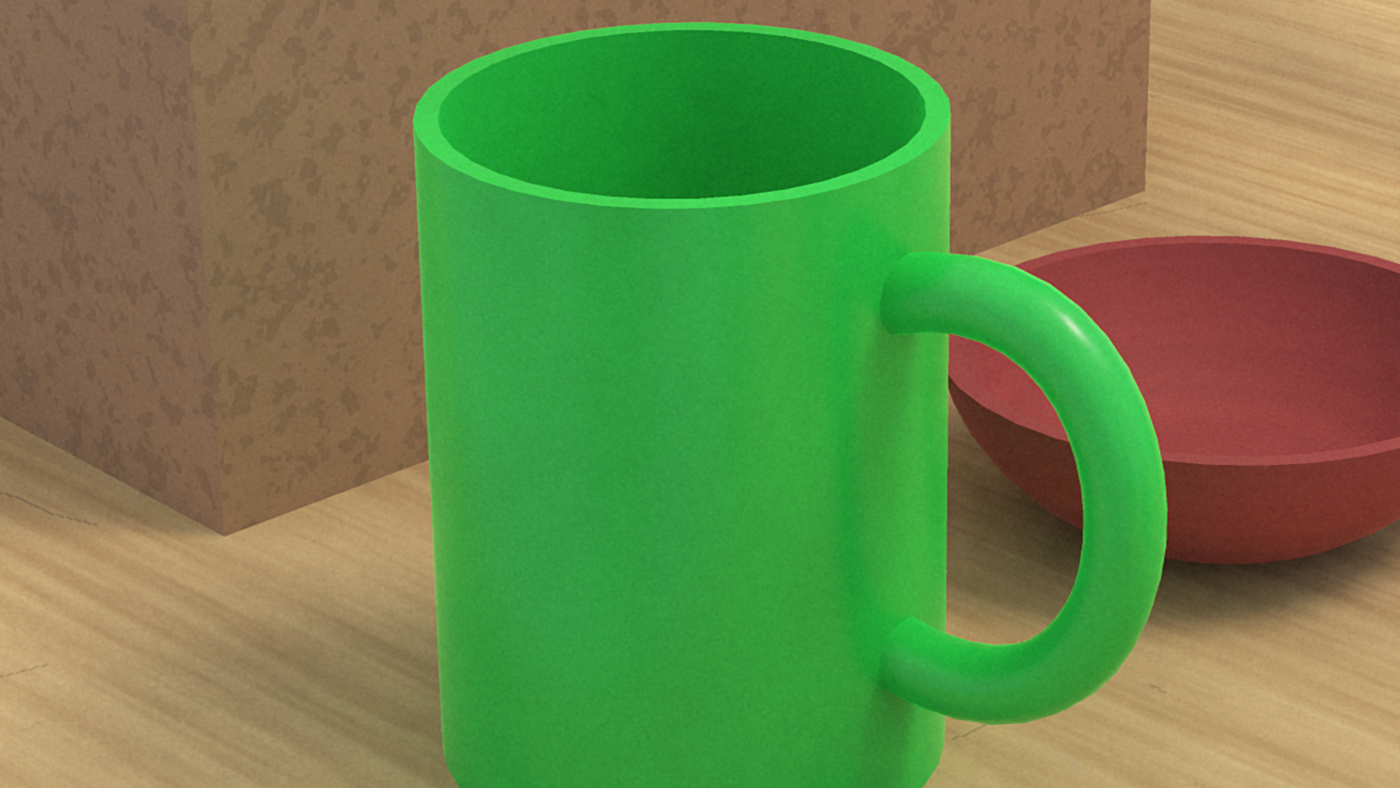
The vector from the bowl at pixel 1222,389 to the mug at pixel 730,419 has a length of 16 cm.
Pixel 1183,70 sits 79 cm from the camera.
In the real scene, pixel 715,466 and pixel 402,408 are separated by 13 cm, point to point.
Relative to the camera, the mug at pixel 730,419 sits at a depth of 50 cm.
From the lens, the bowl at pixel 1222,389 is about 63 cm away.
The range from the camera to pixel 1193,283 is 64 cm.
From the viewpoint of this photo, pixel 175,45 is 58 cm away.
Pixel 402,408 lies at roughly 62 cm from the camera.
